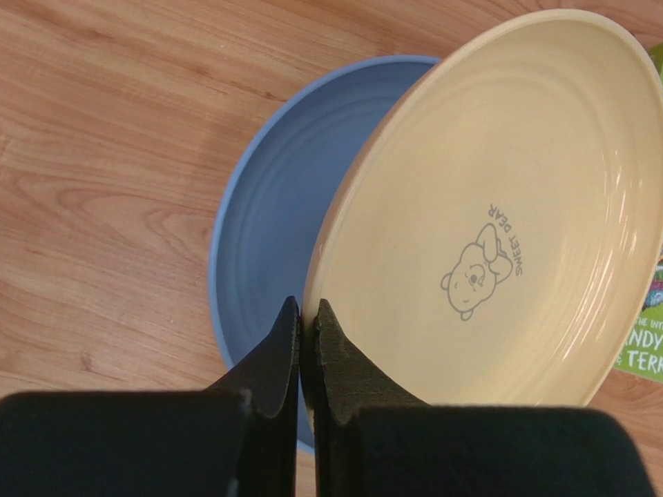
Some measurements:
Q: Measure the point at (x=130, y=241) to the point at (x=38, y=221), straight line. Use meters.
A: 0.045
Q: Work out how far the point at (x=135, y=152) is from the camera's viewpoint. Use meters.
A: 0.226
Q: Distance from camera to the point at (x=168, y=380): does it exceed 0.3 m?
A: No
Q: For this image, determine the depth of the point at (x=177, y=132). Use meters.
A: 0.231
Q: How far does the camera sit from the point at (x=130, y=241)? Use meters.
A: 0.225
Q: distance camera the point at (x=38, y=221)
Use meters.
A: 0.215
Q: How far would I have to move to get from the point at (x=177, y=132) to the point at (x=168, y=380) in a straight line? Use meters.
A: 0.130
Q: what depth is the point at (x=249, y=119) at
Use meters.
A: 0.240
